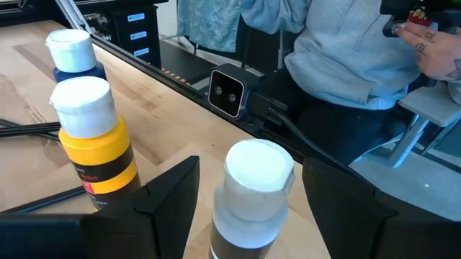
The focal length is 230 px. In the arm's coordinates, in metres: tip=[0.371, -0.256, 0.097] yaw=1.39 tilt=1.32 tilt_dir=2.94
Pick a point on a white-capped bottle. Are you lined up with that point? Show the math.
White-capped bottle: pixel (251, 194)
Where the gripper would land, going straight down: (253, 172)
Gap right in the image ≈ -0.005 m
Gap up in the image ≈ -0.024 m
Image right, in the arm's axes = (cos(yaw), sin(yaw)) = (cos(1.39), sin(1.39)) = (0.180, 0.984)
Image up, in the arm's axes = (-sin(yaw), cos(yaw)) = (-0.984, 0.180)
Move = gap right × image right + gap up × image up = -0.005 × (0.180, 0.984) + (-0.024) × (-0.984, 0.180) = (0.023, -0.009) m
Target = tip + move = (0.371, -0.256) + (0.023, -0.009) = (0.394, -0.265) m
Distance to move = √(0.023² + (-0.009)²) = 0.025 m
Lined up (within 0.02 m)? 0.025 ≥ 0.02, so no
